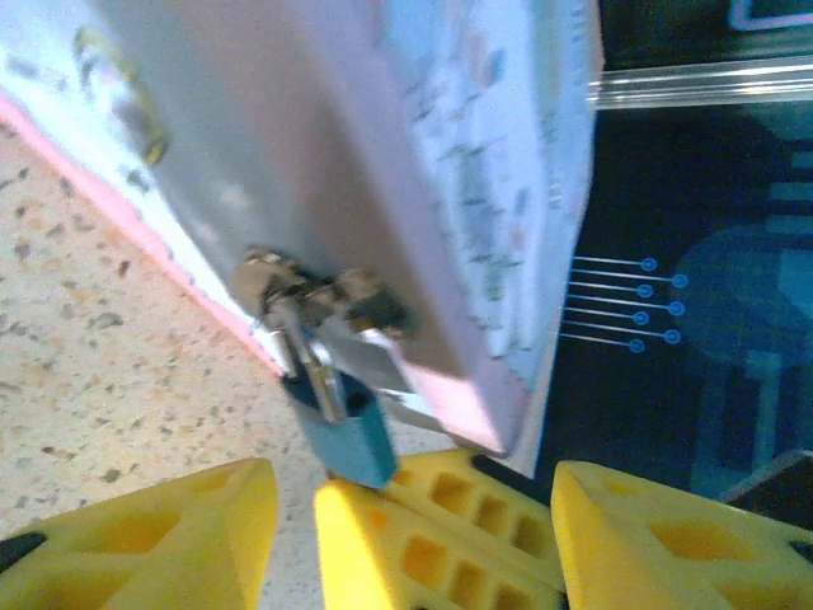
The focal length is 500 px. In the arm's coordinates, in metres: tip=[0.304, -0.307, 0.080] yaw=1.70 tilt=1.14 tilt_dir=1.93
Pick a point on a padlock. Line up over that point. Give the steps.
Padlock: at (344, 426)
Going straight down, the gripper lands at: (159, 408)
Offset right in the picture ~ 0.003 m
Offset up in the picture ~ 0.007 m (as if seen from straight overhead; perspective puts the point's pixel below the landing spot)
Picture right, in the arm's axes = (cos(yaw), sin(yaw)) = (cos(1.70), sin(1.70)) = (-0.129, 0.992)
Picture up, in the arm's axes = (-sin(yaw), cos(yaw)) = (-0.992, -0.129)
Move = offset right * picture right + offset up * picture up = 0.003 * (-0.129, 0.992) + 0.007 * (-0.992, -0.129) = (-0.007, 0.002) m
Goal = tip + move = (0.304, -0.307) + (-0.007, 0.002) = (0.297, -0.305) m
Distance to move = sqrt((-0.007)**2 + 0.002**2) = 0.007 m
Lined up already (within 0.02 m)? 0.007 < 0.02, so yes
